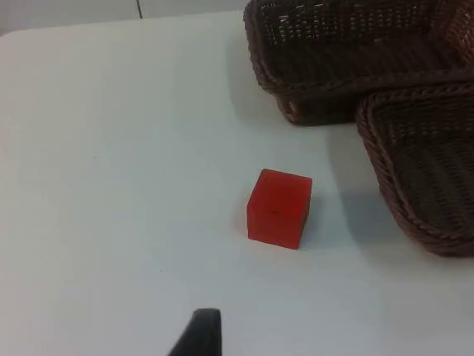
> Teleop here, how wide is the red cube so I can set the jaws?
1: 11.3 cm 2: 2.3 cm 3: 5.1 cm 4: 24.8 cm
3
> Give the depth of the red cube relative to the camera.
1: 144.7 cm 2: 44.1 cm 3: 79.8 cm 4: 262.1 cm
2
